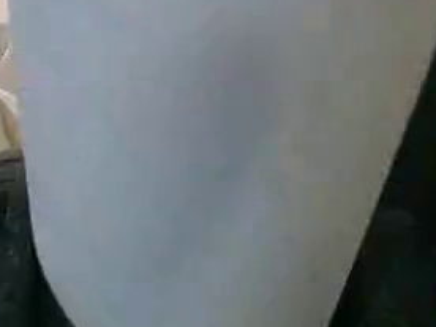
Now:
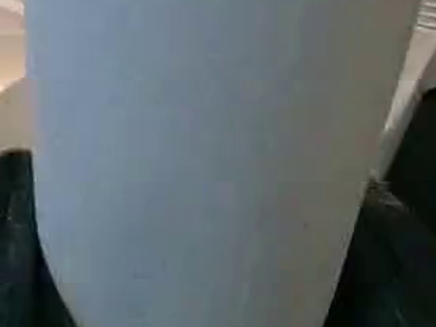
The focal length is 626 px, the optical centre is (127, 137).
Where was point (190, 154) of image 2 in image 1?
out of view
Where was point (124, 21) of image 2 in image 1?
out of view
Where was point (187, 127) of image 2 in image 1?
out of view
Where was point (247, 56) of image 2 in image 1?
out of view
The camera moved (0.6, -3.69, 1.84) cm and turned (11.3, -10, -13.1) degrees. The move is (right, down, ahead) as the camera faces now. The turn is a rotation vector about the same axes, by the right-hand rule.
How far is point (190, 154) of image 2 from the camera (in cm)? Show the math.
Match in image 1: out of view, so can't triangulate
Estimated depth ~ 5.5 cm
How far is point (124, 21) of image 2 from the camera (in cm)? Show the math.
Match in image 1: out of view, so can't triangulate
Estimated depth ~ 5.1 cm
